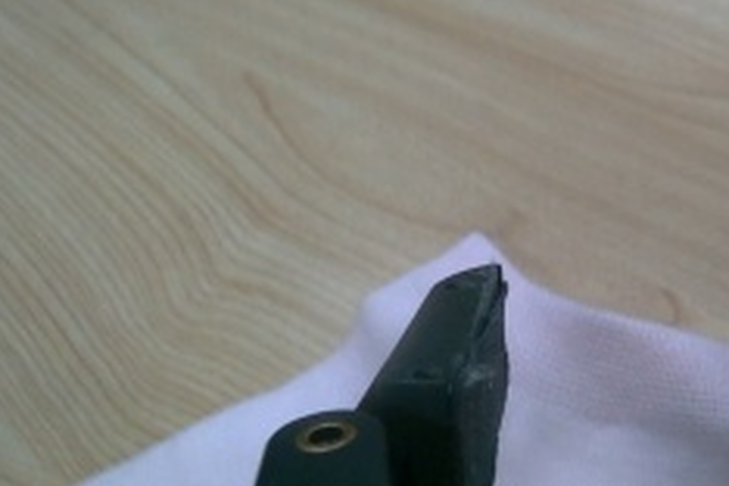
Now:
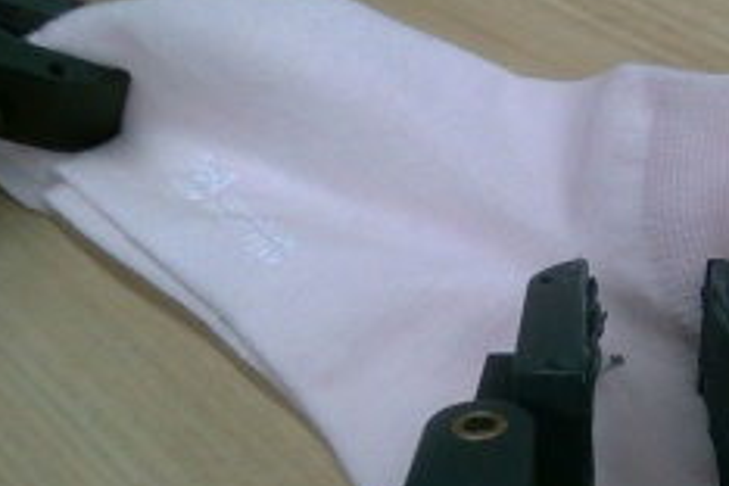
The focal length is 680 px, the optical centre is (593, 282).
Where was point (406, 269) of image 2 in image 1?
out of view
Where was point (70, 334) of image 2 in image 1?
out of view
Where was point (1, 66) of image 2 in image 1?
moved
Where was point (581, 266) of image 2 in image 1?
on the gripper
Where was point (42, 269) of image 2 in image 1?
out of view
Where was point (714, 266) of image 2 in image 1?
on the gripper
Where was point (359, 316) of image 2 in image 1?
out of view
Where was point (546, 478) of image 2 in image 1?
on the gripper
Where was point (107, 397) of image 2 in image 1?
out of view
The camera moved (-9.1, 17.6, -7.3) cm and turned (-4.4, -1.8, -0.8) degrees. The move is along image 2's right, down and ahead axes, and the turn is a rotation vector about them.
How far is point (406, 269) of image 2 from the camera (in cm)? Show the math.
In image 1: out of view, so can't triangulate
Depth by eye ~ 10.9 cm
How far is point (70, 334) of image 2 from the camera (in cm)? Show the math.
In image 1: out of view, so can't triangulate
Depth by eye ~ 13.1 cm
